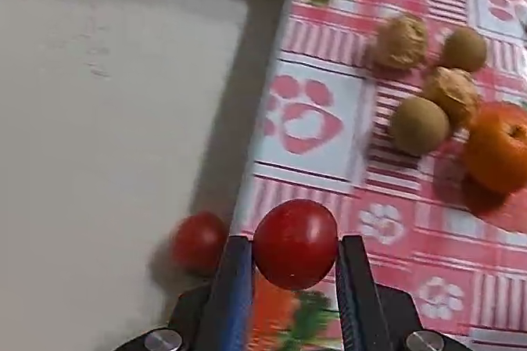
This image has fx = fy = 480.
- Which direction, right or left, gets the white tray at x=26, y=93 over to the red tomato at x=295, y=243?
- Right.
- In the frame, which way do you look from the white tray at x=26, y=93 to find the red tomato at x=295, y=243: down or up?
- Down.
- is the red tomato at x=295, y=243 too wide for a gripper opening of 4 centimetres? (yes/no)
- No.
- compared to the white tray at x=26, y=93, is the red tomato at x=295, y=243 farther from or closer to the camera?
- Closer.
